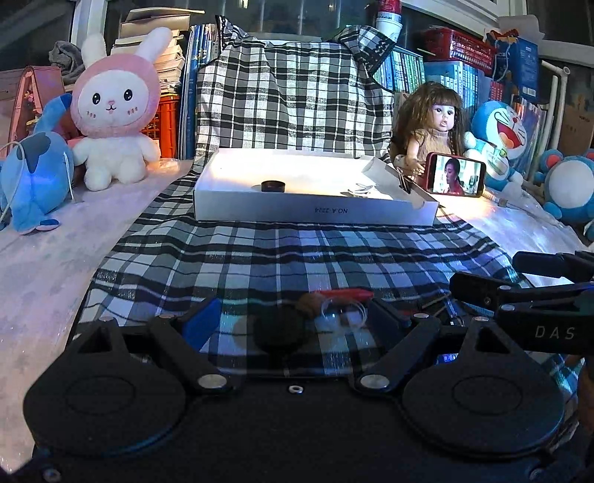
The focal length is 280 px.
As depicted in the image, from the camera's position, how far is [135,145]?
41.4 cm

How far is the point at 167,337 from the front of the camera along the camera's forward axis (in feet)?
0.252

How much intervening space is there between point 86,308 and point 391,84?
73.1cm

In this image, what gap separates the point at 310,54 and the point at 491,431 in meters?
0.608

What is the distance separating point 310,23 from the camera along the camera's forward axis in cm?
68.6

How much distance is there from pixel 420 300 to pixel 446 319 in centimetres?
3.6

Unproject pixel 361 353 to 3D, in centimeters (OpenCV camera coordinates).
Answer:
(4.2, 7.7, 16.3)

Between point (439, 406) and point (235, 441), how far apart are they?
0.043m

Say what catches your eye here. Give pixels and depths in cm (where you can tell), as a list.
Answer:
- pale clip (362,189): 43.2 cm
- white shallow box (316,213): 30.7 cm
- black puck (273,185)
- pink rabbit plush (114,111): 34.1 cm
- red stick (349,293): 20.2 cm
- plaid cloth (297,253): 25.7 cm

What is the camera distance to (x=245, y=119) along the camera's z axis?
1.589 feet

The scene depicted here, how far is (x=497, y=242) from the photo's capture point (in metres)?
0.325

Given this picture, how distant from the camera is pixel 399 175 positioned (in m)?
0.412

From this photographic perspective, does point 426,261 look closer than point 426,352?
No

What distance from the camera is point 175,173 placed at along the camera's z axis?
45.0 centimetres

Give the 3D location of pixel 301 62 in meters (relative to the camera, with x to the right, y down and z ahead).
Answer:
(0.012, -0.346, 0.484)

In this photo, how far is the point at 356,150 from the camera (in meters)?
0.527

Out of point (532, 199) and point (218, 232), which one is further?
point (532, 199)

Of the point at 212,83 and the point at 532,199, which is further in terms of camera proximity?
the point at 532,199
